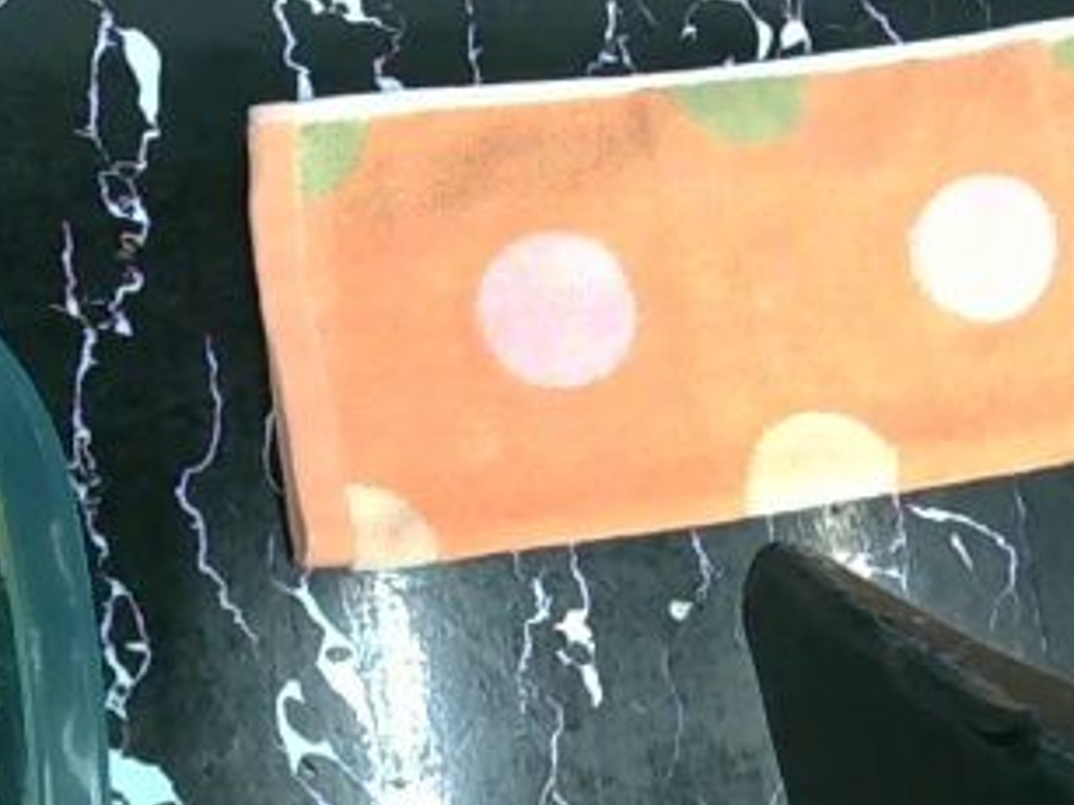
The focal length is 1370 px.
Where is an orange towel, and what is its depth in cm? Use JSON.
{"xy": [568, 313], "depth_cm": 38.3}
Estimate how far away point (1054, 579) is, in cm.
40.6
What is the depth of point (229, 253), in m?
0.370
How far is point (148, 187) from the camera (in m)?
0.368
